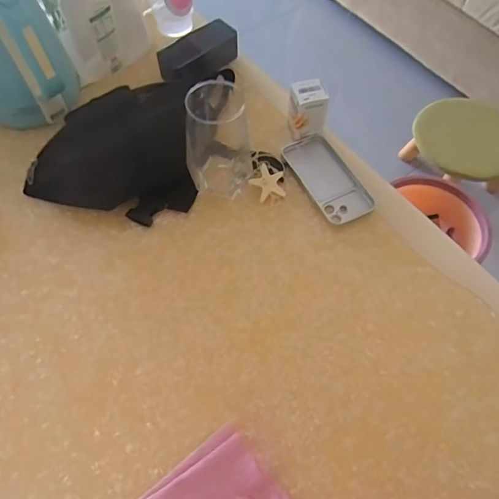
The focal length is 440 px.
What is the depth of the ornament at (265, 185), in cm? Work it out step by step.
Opposite edges: (263, 163), (263, 202)
True size ≈ 5.5 cm
Size in pixels = 202 - 163 = 39 px
Distance from the camera = focal length × true size / size in pixels = 440 × 5.5 / 39 = 62.1 cm
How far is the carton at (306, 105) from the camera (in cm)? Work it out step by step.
Opposite edges: (310, 79), (307, 135)
True size ≈ 8.4 cm
Size in pixels = √((310 - 307)² + (135 - 79)²) = 56 px
Distance from the camera = focal length × true size / size in pixels = 440 × 8.4 / 56 = 66.0 cm
